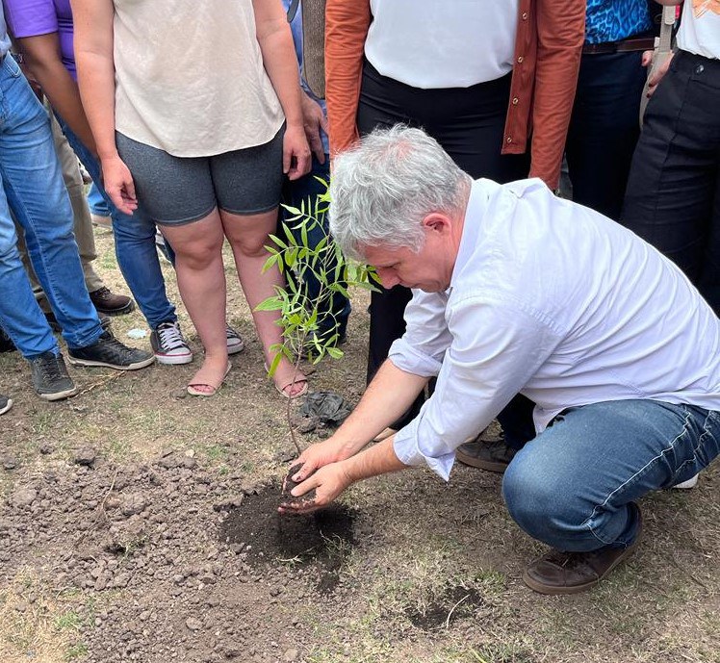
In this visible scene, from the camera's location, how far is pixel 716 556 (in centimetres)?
229

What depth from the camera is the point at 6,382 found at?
11.2ft

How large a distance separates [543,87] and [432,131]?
1.22ft

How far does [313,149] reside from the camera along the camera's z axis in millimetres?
3156

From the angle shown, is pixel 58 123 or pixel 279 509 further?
pixel 58 123

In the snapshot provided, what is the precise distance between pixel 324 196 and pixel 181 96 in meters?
0.81

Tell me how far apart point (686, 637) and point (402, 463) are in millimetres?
876

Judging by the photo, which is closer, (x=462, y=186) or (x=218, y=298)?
(x=462, y=186)

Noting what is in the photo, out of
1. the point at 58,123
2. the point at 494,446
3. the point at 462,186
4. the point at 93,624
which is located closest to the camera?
the point at 462,186

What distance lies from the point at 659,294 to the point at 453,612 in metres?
1.03

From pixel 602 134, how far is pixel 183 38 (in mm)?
1498

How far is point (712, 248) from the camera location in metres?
2.60

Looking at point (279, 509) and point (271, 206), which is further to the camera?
point (271, 206)

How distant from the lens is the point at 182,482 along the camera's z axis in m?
2.68

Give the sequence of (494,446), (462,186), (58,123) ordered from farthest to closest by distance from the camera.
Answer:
(58,123) > (494,446) > (462,186)

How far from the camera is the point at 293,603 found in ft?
7.28

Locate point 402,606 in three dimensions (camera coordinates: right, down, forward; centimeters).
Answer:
(12, 78, 219)

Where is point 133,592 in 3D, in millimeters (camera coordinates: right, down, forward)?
(-673, 774, 2289)

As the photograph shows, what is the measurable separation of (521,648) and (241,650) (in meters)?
0.75

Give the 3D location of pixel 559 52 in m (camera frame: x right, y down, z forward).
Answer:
(0.62, -0.87, 2.40)

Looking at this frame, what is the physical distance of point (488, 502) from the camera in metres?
2.56

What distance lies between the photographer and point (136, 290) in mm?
3385

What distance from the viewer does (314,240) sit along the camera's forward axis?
3.26 metres
